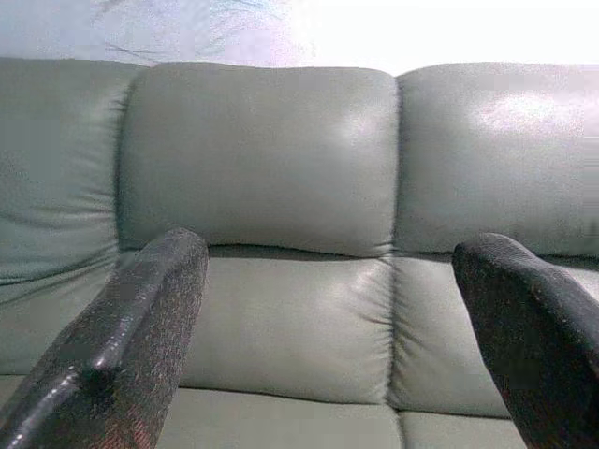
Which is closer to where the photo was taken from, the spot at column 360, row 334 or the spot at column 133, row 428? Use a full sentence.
Weighing the spot at column 360, row 334 against the spot at column 133, row 428 for camera distance, the nearer is the spot at column 133, row 428.
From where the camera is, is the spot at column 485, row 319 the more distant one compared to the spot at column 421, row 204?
Nope
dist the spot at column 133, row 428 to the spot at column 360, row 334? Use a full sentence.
Going straight from the spot at column 133, row 428 to the spot at column 360, row 334 covers 61.4 cm.
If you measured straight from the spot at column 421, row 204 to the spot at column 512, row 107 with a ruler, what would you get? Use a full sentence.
The real-world distance between the spot at column 421, row 204 and the spot at column 512, row 107 is approximately 21.5 cm.
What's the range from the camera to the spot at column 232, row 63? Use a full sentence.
The range from the camera to the spot at column 232, row 63 is 85.9 cm.
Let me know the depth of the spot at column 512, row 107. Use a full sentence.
The range from the camera to the spot at column 512, row 107 is 62.7 cm.
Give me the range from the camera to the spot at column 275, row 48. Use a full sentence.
The camera is separated from the spot at column 275, row 48 by 84.6 cm.
